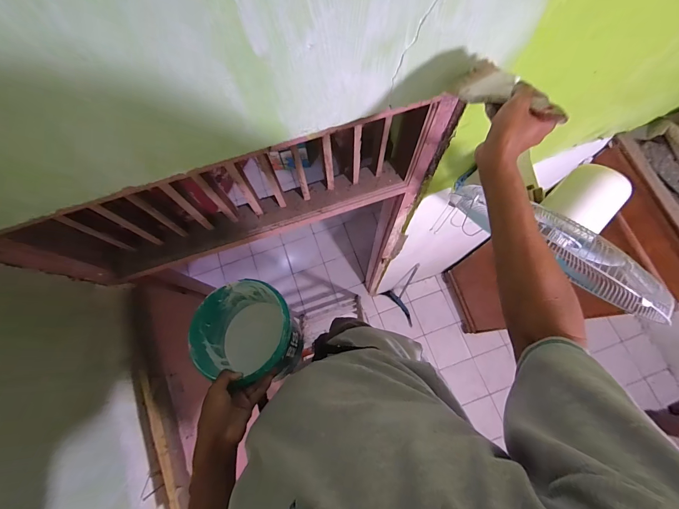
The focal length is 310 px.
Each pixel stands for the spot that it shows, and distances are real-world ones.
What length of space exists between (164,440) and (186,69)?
81.6 centimetres

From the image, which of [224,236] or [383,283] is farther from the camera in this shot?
[383,283]

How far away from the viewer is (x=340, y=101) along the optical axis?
1.513 feet

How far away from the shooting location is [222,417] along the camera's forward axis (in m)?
0.415

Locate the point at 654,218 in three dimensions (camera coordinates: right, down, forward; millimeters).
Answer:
(936, -107, 932)

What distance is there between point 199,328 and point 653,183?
123.2cm

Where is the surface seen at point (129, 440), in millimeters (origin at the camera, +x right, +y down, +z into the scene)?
(-490, 434, 730)

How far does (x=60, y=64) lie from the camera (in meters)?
0.308

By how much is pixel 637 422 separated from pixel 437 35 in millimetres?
444

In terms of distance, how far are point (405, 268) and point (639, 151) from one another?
1.931m

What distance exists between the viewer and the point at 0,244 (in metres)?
0.547

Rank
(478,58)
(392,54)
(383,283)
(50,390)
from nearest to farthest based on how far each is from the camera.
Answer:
(392,54), (478,58), (50,390), (383,283)

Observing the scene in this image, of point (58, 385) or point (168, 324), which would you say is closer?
point (58, 385)

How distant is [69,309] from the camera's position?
2.372ft

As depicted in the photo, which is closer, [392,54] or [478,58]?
[392,54]

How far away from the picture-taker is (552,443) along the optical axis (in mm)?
205

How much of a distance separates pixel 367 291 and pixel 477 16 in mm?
2516

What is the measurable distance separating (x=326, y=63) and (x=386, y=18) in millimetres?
84

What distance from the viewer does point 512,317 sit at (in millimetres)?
370

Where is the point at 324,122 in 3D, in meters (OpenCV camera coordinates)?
(-0.023, -0.207, 0.491)

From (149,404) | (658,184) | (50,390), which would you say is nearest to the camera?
(50,390)

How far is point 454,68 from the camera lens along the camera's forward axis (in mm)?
474

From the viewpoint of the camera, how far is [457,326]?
2.701m
